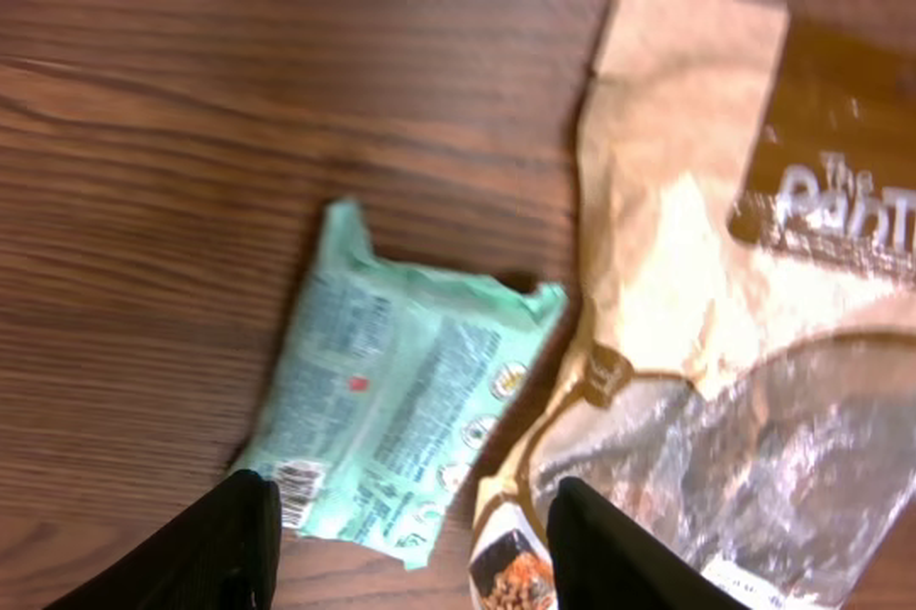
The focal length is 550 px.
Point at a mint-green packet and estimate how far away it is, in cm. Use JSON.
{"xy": [416, 339], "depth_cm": 15.8}
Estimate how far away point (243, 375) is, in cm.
19.1
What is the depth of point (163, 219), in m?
0.170
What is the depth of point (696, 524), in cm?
17.6
